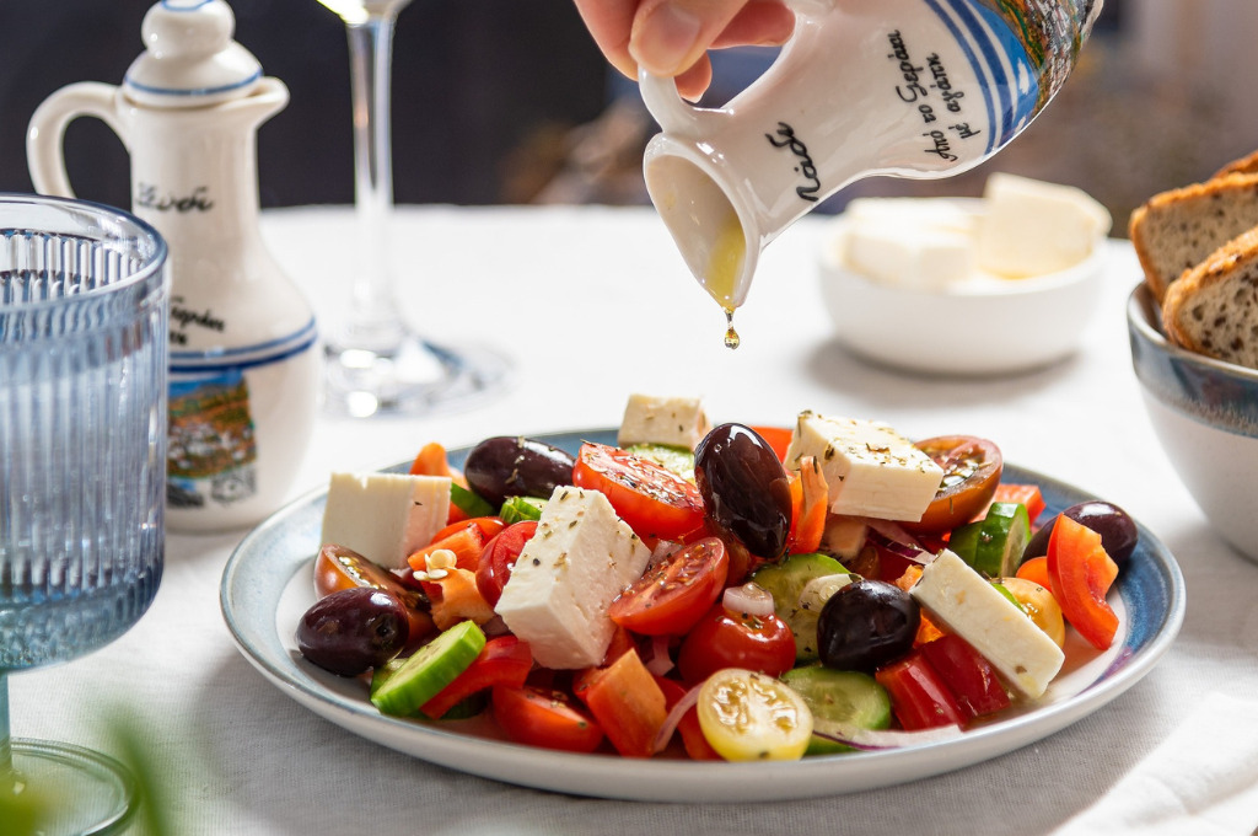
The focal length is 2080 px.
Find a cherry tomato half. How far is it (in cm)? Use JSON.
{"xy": [640, 491], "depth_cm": 58.9}
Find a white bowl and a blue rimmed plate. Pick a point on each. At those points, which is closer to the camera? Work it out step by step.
White bowl: at (963, 317), depth ~ 81.8 cm
Blue rimmed plate: at (484, 754), depth ~ 50.4 cm
Depths: 50.4 < 81.8
Closer to the camera: blue rimmed plate
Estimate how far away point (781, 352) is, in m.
0.876
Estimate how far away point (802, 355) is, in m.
0.871
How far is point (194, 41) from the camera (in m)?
0.662
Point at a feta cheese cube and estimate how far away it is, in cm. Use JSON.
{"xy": [571, 579], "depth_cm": 53.7}
